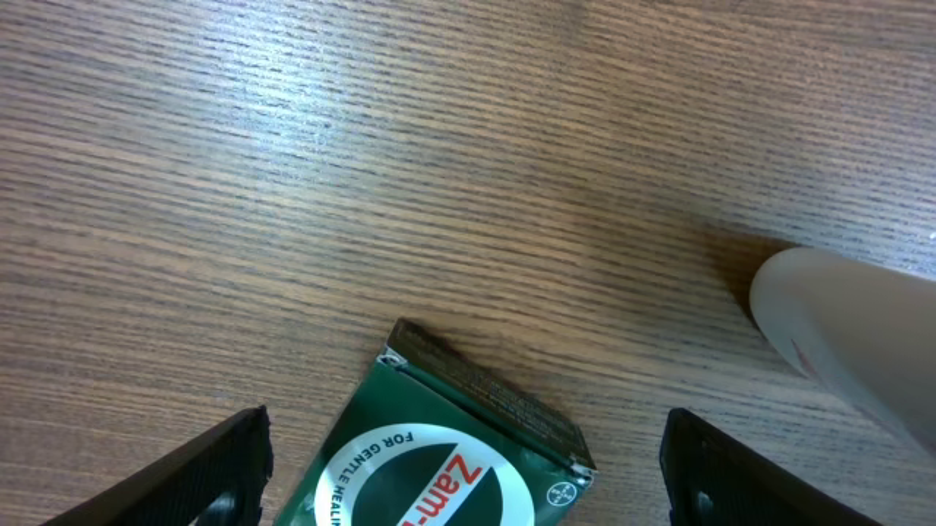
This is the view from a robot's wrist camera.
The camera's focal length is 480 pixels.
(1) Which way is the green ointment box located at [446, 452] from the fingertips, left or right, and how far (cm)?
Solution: 0.5 centimeters left.
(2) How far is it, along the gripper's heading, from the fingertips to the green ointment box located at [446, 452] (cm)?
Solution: 1.2 centimeters.
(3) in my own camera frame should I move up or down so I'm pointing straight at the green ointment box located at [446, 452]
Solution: Down.
